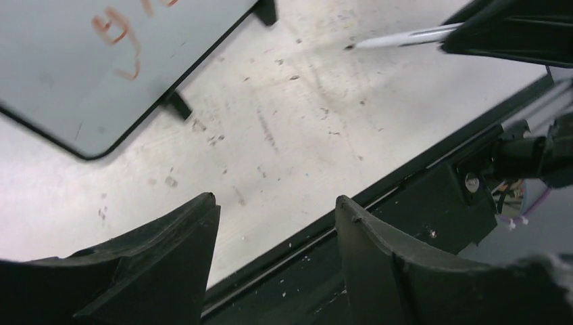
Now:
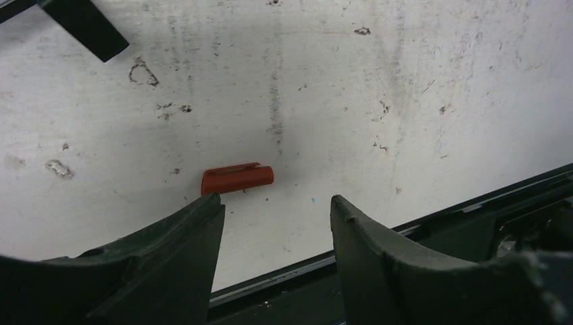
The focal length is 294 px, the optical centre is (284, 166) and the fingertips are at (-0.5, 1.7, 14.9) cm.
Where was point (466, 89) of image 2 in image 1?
[370, 88]
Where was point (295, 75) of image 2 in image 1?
[268, 108]
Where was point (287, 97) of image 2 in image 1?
[269, 119]
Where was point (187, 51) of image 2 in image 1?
[215, 111]
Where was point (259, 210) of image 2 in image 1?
[277, 187]
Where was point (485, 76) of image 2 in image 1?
[378, 77]
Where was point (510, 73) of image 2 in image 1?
[394, 72]
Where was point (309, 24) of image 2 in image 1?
[266, 82]
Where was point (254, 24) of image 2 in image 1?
[240, 90]
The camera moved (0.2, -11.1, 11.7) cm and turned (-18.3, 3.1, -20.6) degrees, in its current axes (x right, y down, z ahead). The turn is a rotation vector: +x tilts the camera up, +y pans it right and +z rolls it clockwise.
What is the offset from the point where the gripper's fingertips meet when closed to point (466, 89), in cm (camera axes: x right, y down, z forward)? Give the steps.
Match in image 1: (370, 88)
Lens distortion: small
Corrected for the turn = (370, 88) rotated by (18.3, -3.1, 20.6) degrees = (405, 18)
Shift in y = 18 - 89 = -71 px
Pixels from centre = 18 - 166 = -148 px
Depth = (focal length * move down - pixels from centre * move ahead) / shift = (294 * (-11.1) - (-148) * 11.7) / (-71) = (-3263.4 - (-1731.6)) / (-71) = -1531.8 / (-71) = 21.6 cm
Right of the camera: about 13.6 cm
Down from the camera: about -5.7 cm
Offset = (right, down, depth) - fingertips = (13.6, -5.7, 21.6) - (-0.5, 1.7, 14.9) = (14.1, -7.4, 6.7) cm
Between the fingers? no
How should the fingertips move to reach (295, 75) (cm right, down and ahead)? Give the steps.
Match in image 1: (268, 108)
Lens distortion: small
Corrected for the turn = (268, 108) rotated by (18.3, -3.1, 20.6) degrees = (292, -4)
Shift in y = -4 - 75 = -79 px
Pixels from centre = -4 - 166 = -170 px
Depth = (focal length * move down - pixels from centre * move ahead) / shift = (294 * (-11.1) - (-170) * 11.7) / (-79) = (-3263.4 - (-1989)) / (-79) = -1274.4 / (-79) = 16.1 cm
Right of the camera = (x - centre x) * depth / focal length = (295 - 284) * 16.1 / 294 = 0.6 cm
Down from the camera = (y - centre y) * depth / focal length = (75 - 166) * 16.1 / 294 = -5.0 cm
Offset = (right, down, depth) - fingertips = (0.6, -5.0, 16.1) - (-0.5, 1.7, 14.9) = (1.1, -6.7, 1.2) cm
Between the fingers? no
